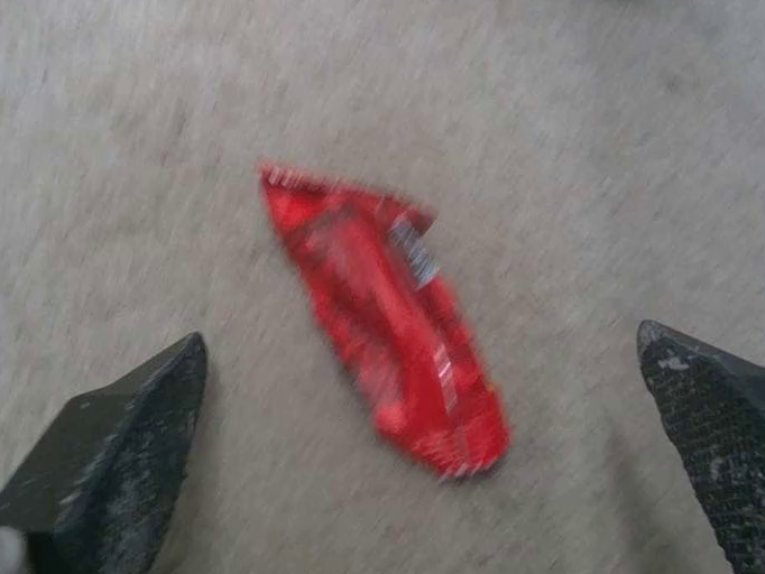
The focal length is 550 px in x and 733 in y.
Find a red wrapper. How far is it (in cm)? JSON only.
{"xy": [388, 326], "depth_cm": 13.2}
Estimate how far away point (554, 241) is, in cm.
16.2
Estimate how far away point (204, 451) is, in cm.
11.9
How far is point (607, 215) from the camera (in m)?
0.172
